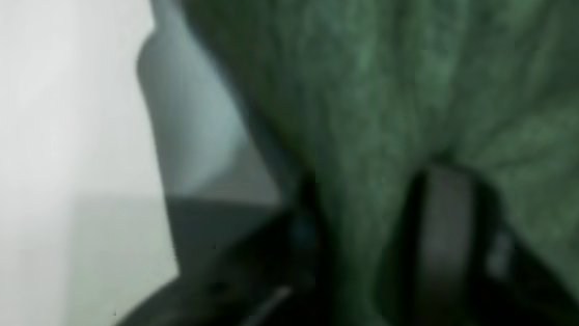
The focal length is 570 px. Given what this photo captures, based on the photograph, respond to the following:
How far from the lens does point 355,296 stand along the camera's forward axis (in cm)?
9.6

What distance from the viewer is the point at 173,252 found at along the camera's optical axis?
10.4cm

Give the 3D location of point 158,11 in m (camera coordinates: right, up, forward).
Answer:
(-0.021, 0.025, 0.104)

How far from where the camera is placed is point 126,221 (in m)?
0.10

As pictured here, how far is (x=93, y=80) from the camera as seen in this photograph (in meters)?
0.10

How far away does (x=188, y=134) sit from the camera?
4.10 inches

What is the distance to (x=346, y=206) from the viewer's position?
9.7 centimetres

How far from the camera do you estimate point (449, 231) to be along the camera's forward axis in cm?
9.1

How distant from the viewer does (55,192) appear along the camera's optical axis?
0.10 metres

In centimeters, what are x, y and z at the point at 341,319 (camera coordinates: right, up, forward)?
(0.9, -2.7, 9.6)

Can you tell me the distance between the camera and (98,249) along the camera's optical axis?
0.319 feet

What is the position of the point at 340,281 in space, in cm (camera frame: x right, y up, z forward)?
(0.9, -2.1, 9.6)
